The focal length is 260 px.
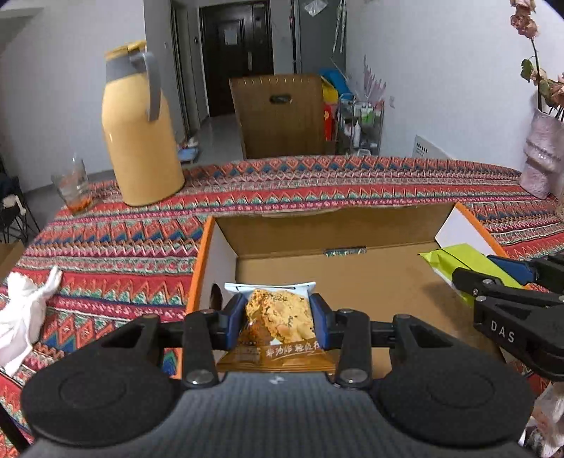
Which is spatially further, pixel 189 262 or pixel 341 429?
pixel 189 262

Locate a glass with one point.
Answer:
(72, 185)

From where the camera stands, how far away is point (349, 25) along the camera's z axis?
2.01m

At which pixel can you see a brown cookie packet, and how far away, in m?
(278,322), 0.124 m

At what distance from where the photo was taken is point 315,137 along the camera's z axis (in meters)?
1.10

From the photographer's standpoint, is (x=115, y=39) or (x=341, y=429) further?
(x=115, y=39)

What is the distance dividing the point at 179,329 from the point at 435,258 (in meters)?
0.21

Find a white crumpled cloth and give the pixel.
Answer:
(24, 313)

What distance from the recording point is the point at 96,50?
165.2cm

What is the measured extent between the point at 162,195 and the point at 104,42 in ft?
8.57

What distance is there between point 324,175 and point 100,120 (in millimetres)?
2776

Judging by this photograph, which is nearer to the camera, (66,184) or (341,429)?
(341,429)

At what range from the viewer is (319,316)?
111mm

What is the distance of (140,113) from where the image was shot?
0.37 meters

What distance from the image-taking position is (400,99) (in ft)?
4.76

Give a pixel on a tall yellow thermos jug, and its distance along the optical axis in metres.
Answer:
(139,137), 0.392 metres

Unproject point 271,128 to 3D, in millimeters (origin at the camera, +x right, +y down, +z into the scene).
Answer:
(-27, -439, 1016)

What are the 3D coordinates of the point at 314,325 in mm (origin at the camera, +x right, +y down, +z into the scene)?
(17, 41, 114)

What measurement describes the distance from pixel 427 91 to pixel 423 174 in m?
1.02

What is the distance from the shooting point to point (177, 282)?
0.30 metres

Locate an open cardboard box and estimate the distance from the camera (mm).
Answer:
[328, 228], 313 mm

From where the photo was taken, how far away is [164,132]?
1.384 feet

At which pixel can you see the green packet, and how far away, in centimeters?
[462, 258], 18.9 centimeters
